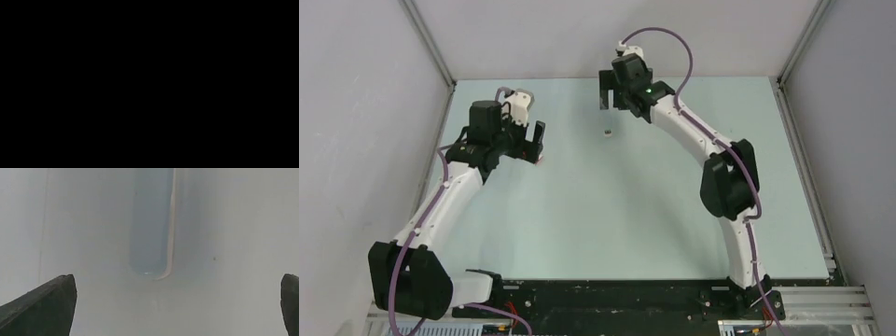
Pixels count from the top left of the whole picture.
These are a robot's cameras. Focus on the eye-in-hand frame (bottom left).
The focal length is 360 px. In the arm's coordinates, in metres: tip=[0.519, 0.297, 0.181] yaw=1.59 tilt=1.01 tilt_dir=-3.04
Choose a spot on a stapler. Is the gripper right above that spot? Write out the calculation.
Stapler: pixel (154, 213)
Spot straight below the gripper: (202, 283)
Offset right in the image ≈ -0.041 m
Offset up in the image ≈ 0.061 m
Image right, in the arm's axes = (cos(yaw), sin(yaw)) = (cos(1.59), sin(1.59)) = (-0.019, 1.000)
Image up, in the arm's axes = (-sin(yaw), cos(yaw)) = (-1.000, -0.019)
Move = offset right * image right + offset up * image up = -0.041 * (-0.019, 1.000) + 0.061 * (-1.000, -0.019) = (-0.060, -0.042) m
Goal = tip + move = (0.519, 0.297) + (-0.060, -0.042) = (0.459, 0.255) m
Length of the move = sqrt((-0.060)^2 + (-0.042)^2) = 0.073 m
Lined up (within 0.02 m)? 0.073 >= 0.02, so no
